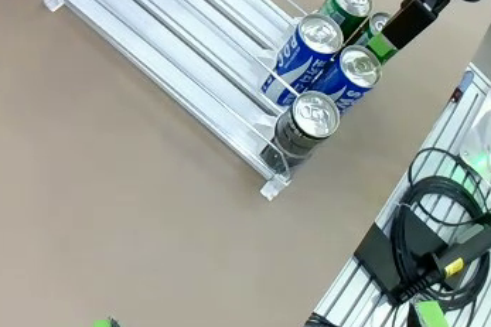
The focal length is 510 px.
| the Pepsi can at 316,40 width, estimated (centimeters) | 5.0 |
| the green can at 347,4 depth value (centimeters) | 55.7 |
